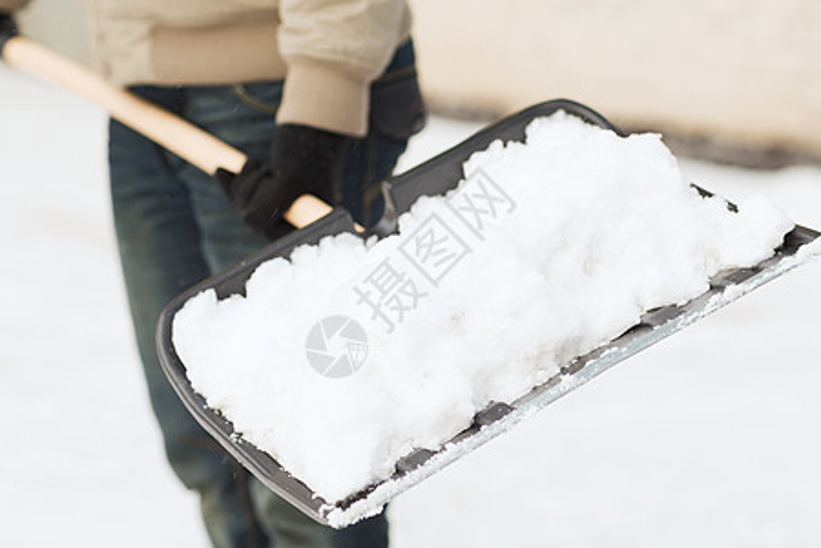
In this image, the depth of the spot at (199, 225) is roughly 177 centimetres.
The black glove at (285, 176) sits 159 centimetres from the camera.
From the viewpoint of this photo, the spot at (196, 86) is 170 centimetres away.
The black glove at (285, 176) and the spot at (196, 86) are 18 centimetres apart.
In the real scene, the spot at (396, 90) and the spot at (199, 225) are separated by 25 centimetres, point to point.
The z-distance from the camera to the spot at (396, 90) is 172 centimetres.
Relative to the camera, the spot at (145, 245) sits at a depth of 177 centimetres.
